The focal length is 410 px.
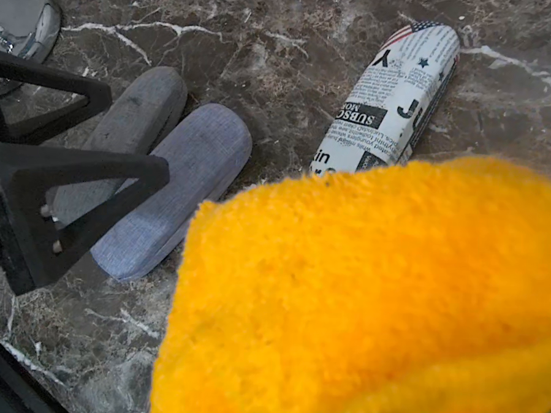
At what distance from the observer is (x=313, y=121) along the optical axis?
0.359 meters

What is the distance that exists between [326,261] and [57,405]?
0.376 meters

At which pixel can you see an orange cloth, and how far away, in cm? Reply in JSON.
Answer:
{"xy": [390, 308], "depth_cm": 7.1}

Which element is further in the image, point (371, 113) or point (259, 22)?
point (259, 22)

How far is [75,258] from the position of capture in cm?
22.7

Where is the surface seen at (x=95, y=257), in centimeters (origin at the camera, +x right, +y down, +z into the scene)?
(-14.4, 4.0, 36.5)

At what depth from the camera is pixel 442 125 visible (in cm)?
30.7

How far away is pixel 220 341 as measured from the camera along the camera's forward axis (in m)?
0.088

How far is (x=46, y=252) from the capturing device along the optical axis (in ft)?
0.686

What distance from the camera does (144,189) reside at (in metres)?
0.242

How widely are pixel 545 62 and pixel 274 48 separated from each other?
239mm

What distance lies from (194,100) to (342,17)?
161mm

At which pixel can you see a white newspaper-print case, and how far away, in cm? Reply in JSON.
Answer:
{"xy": [390, 106], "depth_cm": 28.7}

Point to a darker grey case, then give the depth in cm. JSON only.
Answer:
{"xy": [136, 116], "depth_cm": 40.0}

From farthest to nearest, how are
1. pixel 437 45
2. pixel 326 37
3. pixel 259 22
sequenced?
1. pixel 259 22
2. pixel 326 37
3. pixel 437 45

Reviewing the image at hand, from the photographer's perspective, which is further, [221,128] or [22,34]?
[22,34]

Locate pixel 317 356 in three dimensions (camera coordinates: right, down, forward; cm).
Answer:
(0.8, 2.5, 7.3)

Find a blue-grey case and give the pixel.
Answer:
(178, 192)

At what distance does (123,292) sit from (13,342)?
0.120m

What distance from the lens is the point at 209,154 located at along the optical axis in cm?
35.0

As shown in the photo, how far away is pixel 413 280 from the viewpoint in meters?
0.070
